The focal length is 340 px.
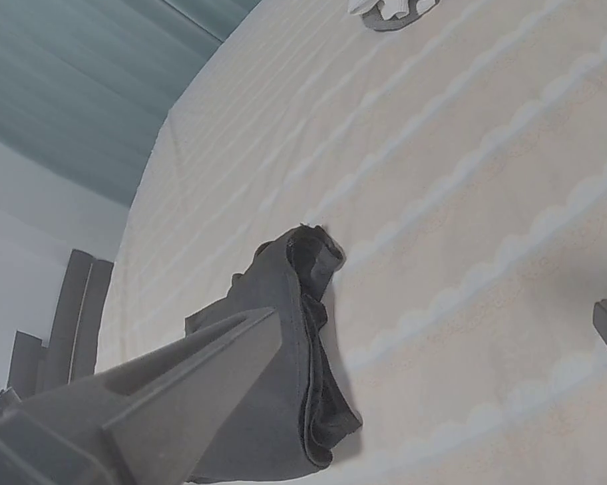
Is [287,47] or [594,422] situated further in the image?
[287,47]

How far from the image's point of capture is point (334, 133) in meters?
0.38

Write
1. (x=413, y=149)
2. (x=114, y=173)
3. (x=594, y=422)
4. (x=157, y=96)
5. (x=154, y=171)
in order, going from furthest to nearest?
(x=114, y=173) > (x=157, y=96) > (x=154, y=171) > (x=413, y=149) > (x=594, y=422)

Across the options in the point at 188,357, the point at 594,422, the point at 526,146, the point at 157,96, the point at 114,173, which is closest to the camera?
the point at 188,357

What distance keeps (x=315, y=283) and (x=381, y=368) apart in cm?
9.6

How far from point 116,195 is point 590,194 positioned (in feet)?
9.78

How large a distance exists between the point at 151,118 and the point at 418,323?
87.70 inches

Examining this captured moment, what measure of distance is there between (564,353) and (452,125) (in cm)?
18.5

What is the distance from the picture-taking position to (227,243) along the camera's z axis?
519mm

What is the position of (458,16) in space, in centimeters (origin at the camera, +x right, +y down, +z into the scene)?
(14.5, -22.4, 27.2)

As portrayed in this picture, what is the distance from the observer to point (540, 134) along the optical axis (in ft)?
0.59

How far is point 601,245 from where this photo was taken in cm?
13.9

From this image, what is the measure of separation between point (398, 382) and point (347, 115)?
27.4 cm

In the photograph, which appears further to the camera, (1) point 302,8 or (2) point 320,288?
(1) point 302,8

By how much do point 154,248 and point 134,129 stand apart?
1619mm

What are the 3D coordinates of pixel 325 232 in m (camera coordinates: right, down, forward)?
(0.020, -0.009, 0.332)

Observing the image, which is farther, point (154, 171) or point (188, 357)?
point (154, 171)

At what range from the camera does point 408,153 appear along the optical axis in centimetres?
27.8

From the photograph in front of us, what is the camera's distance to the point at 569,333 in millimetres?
147

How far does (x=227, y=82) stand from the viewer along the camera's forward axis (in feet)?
3.04

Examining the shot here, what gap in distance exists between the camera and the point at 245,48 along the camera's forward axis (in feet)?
3.06

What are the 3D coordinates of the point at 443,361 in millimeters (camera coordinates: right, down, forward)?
(82, 78, 208)

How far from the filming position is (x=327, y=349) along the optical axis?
0.976ft
